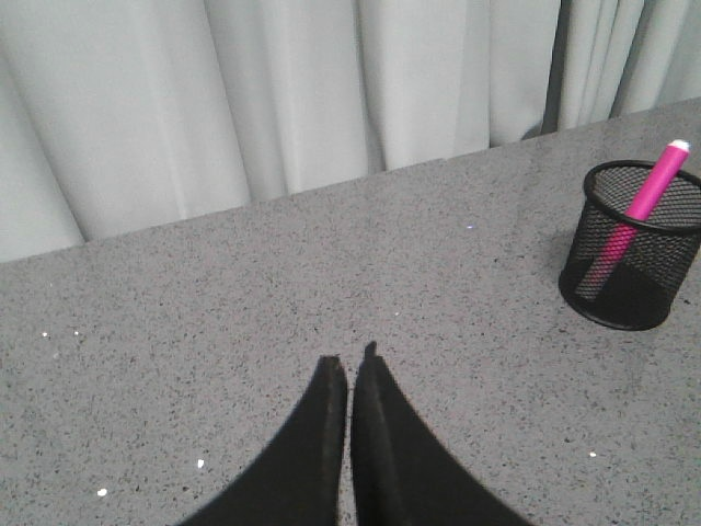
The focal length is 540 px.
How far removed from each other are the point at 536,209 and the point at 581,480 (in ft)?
0.91

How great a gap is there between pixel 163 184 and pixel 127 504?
0.29 metres

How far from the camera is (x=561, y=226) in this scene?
0.51m

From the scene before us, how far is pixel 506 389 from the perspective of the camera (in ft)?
1.19

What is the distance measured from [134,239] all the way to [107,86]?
0.14 m

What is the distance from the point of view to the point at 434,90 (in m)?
0.55

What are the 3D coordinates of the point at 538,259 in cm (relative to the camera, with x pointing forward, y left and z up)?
(47.0, -16.2, -1.6)

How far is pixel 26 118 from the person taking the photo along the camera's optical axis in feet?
1.45

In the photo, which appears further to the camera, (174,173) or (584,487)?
(174,173)

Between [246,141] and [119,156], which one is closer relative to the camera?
[119,156]

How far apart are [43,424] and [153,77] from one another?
0.26 meters

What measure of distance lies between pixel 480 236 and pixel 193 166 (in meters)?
0.27

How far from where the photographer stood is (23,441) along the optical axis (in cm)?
34.1

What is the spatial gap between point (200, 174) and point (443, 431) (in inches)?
12.30

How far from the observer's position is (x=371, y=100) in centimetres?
56.5

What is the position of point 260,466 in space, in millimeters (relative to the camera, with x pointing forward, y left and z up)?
(72, 12, -30)

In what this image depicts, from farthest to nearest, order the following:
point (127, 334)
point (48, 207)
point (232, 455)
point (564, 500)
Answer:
point (48, 207)
point (127, 334)
point (232, 455)
point (564, 500)

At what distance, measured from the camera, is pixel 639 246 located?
0.36m

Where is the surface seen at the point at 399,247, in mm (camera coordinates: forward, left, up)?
(488, -43, -5)

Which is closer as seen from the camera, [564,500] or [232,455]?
[564,500]

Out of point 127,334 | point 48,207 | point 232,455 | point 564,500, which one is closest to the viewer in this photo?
point 564,500

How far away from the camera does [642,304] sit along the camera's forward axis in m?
0.38

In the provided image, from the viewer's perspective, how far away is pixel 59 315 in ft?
1.40
